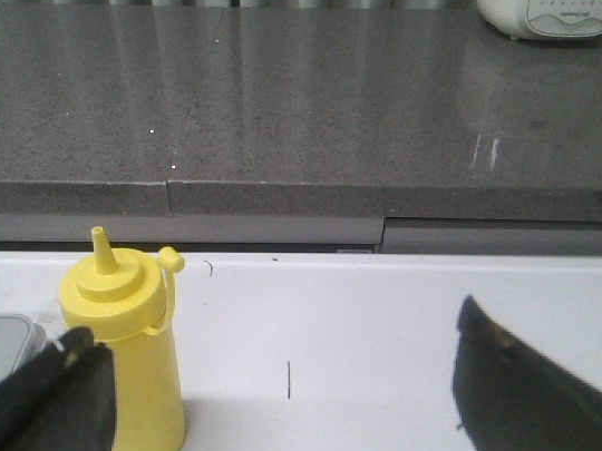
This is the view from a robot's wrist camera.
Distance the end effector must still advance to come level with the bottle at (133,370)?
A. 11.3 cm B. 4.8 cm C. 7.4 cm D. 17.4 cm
D
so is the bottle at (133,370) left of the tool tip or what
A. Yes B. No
A
